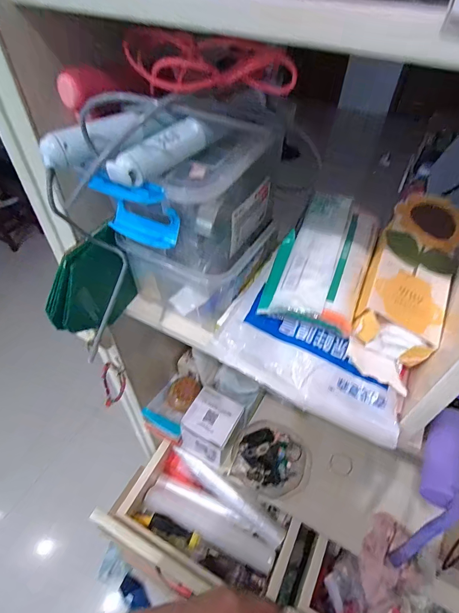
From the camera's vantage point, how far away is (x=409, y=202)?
0.40 metres

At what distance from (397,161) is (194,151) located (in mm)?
264

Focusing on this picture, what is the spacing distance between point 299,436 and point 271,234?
1.620 feet

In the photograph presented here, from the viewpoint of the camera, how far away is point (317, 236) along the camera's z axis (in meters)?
0.39

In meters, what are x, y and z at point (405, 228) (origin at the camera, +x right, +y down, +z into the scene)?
(0.202, -0.089, 0.389)

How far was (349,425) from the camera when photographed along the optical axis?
1.123 ft

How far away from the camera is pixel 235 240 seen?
0.39 m

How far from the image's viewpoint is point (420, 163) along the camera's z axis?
0.40 m

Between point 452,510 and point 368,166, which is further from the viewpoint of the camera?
point 368,166

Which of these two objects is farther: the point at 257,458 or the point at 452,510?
the point at 257,458

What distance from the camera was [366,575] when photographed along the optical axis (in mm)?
595

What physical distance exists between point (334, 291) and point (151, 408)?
0.53 m

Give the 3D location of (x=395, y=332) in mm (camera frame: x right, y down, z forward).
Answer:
(163, 26, 332)

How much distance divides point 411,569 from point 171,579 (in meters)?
0.44

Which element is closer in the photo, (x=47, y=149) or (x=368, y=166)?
(x=47, y=149)

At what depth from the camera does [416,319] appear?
1.094 feet

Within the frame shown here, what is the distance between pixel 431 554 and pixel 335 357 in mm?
489

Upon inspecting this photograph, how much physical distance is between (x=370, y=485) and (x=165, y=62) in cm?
78.6

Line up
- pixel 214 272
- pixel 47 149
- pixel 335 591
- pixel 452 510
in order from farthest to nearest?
pixel 335 591
pixel 214 272
pixel 452 510
pixel 47 149

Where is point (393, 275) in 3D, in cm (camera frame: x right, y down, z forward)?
(17.0, -3.2, 35.2)

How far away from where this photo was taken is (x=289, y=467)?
27.55 inches

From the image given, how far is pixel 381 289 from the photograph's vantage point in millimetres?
341

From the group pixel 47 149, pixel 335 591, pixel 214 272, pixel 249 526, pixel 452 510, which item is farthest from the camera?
pixel 249 526
